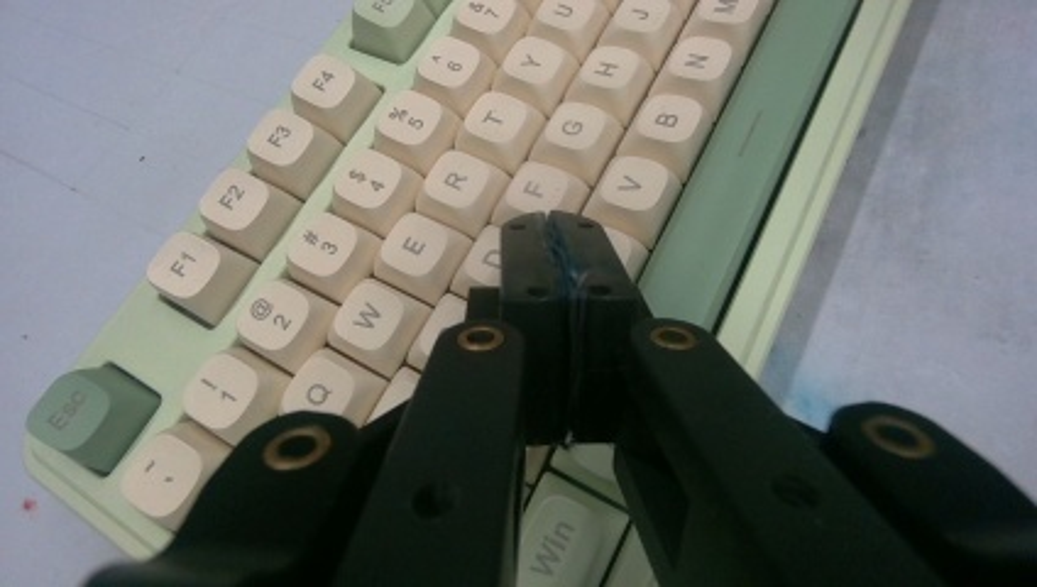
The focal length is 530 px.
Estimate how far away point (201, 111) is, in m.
0.200
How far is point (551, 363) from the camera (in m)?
0.085
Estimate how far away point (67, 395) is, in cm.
11.2
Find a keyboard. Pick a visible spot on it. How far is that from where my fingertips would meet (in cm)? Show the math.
Where the fingertips would meet: pixel (542, 271), depth: about 10.8 cm
Keyboard: pixel (368, 184), depth: about 12.5 cm
Forward = object depth - fingertip depth = 12.5 - 10.8 = 1.7 cm
Right of the fingertips: about -4.0 cm
Down from the fingertips: about -2.1 cm
Straight-line distance = sqrt(forward^2 + right^2 + down^2) = sqrt(1.7^2 + (-4.0)^2 + (-2.1)^2) = 4.8 cm
